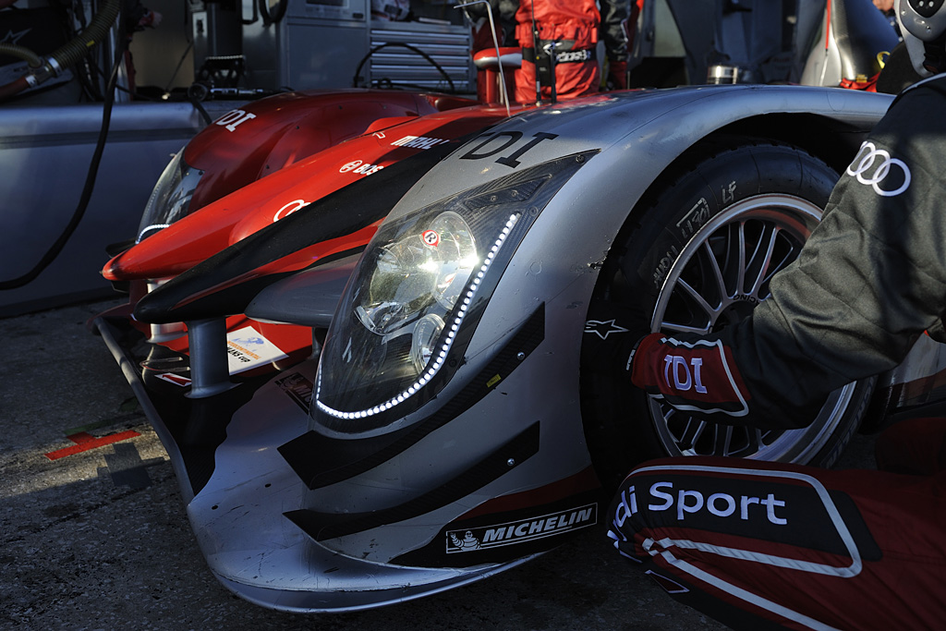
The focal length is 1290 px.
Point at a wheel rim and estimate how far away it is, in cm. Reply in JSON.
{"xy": [726, 300], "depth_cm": 241.2}
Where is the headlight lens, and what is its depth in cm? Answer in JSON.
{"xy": [424, 297], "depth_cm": 213.0}
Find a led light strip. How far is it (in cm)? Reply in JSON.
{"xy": [442, 349], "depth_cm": 207.4}
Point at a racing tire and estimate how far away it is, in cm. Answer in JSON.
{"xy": [703, 299], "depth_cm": 237.9}
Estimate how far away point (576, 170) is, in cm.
215.2
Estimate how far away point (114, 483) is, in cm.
275.3
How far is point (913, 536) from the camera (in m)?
1.78
